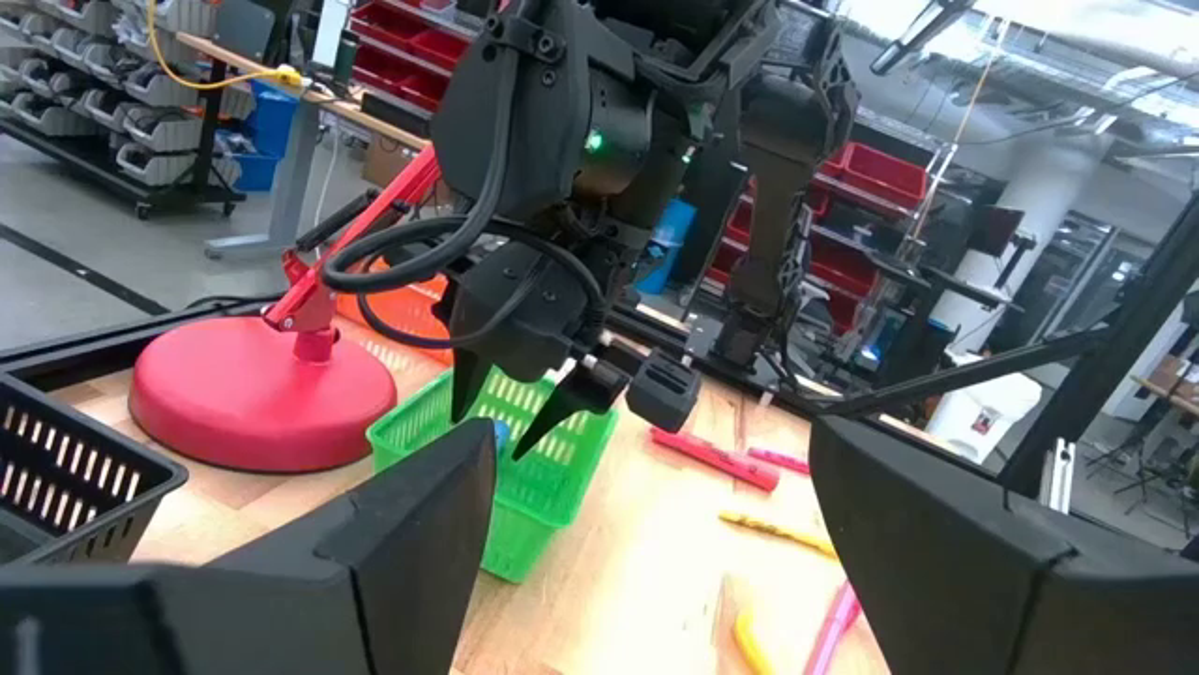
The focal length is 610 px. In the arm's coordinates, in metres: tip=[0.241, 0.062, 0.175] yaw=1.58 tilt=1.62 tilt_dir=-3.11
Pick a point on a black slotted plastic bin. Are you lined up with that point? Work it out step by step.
Black slotted plastic bin: at (85, 480)
Going straight down, the gripper lands: below the picture
Error right in the picture ≈ -0.180 m
Error up in the picture ≈ 0.121 m
Picture right, in the arm's axes = (cos(yaw), sin(yaw)) = (cos(1.58), sin(1.58)) = (-0.009, 1.000)
Picture up, in the arm's axes = (-sin(yaw), cos(yaw)) = (-1.000, -0.009)
Move = error right × picture right + error up × picture up = -0.180 × (-0.009, 1.000) + 0.121 × (-1.000, -0.009) = (-0.119, -0.181) m
Goal = tip + move = (0.241, 0.062) + (-0.119, -0.181) = (0.122, -0.119) m
Length of the move = √((-0.119)² + (-0.181)²) = 0.217 m
Lined up (within 0.02 m)? 0.217 ≥ 0.02, so no
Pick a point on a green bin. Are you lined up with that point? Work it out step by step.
Green bin: at (544, 480)
Going straight down, the gripper lands: below the picture
Error right in the picture ≈ 0.013 m
Error up in the picture ≈ 0.277 m
Picture right, in the arm's axes = (cos(yaw), sin(yaw)) = (cos(1.58), sin(1.58)) = (-0.009, 1.000)
Picture up, in the arm's axes = (-sin(yaw), cos(yaw)) = (-1.000, -0.009)
Move = error right × picture right + error up × picture up = 0.013 × (-0.009, 1.000) + 0.277 × (-1.000, -0.009) = (-0.277, 0.011) m
Goal = tip + move = (0.241, 0.062) + (-0.277, 0.011) = (-0.036, 0.073) m
Length of the move = √((-0.277)² + 0.011²) = 0.277 m
Lined up (within 0.02 m)? 0.277 ≥ 0.02, so no
